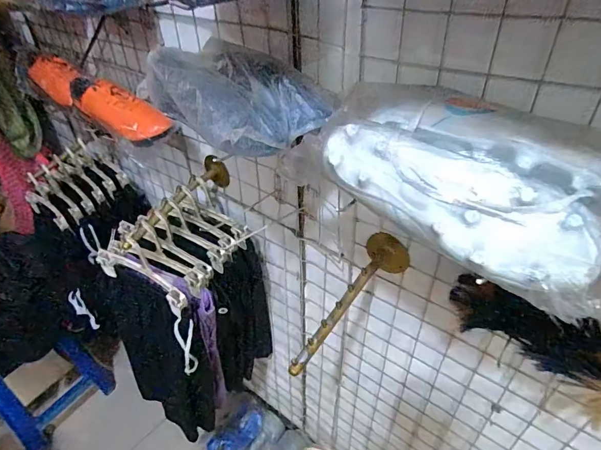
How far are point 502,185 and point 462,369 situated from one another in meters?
0.47

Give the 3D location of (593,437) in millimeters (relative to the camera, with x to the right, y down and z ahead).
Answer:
(418, 304, 538)

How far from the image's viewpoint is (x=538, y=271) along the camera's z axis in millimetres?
270

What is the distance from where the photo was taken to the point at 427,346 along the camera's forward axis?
26.05 inches

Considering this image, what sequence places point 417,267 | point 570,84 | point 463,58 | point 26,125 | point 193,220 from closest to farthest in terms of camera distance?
point 570,84
point 463,58
point 417,267
point 193,220
point 26,125

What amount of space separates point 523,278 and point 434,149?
120 millimetres

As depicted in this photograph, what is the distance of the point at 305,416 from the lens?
3.809 feet

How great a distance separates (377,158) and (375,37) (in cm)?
19.7

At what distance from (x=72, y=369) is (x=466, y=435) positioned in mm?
1521

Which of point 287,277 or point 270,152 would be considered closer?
point 270,152

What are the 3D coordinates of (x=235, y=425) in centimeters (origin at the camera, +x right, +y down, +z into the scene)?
(-22.0, 67.6, 124.9)

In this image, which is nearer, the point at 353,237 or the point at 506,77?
the point at 506,77

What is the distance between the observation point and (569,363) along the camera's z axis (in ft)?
1.33

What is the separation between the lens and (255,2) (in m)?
0.53

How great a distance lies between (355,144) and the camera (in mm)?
335

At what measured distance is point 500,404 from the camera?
2.039 ft

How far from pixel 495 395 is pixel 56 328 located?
144.5 cm

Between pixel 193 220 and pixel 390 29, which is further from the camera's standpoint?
pixel 193 220

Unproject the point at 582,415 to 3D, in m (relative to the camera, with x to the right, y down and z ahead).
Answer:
(0.398, 0.269, 0.530)

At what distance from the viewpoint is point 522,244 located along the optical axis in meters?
0.28

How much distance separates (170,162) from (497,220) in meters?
0.82

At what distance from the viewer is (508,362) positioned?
0.56 metres

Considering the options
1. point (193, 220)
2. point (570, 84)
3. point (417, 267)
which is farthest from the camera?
point (193, 220)
